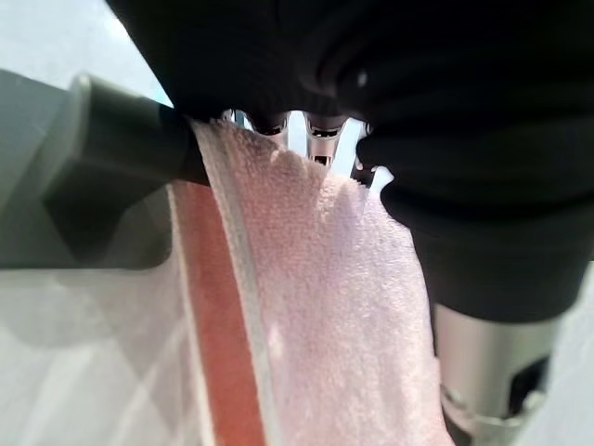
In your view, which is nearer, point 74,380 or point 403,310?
point 74,380

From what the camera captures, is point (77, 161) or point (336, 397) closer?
point (77, 161)

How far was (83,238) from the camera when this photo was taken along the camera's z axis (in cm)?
13.7

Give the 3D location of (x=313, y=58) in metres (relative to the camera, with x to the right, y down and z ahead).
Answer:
(0.002, -0.039, 0.062)

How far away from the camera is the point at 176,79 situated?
78 mm

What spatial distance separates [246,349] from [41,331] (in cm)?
9.4

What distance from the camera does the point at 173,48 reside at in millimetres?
67

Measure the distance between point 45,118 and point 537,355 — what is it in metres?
0.197

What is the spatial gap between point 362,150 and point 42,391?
16.6 centimetres

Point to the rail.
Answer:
[130,143]

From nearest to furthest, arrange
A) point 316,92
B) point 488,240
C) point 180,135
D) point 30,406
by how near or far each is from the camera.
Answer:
1. point 488,240
2. point 316,92
3. point 180,135
4. point 30,406

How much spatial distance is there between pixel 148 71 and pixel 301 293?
0.530 ft

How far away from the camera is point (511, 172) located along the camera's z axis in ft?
0.151

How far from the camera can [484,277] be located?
5.8cm

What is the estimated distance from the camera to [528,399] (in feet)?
0.234

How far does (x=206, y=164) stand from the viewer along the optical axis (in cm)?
10.4

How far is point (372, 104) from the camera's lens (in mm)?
59

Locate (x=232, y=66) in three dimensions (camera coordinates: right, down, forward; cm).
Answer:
(-1.7, -4.3, 7.2)
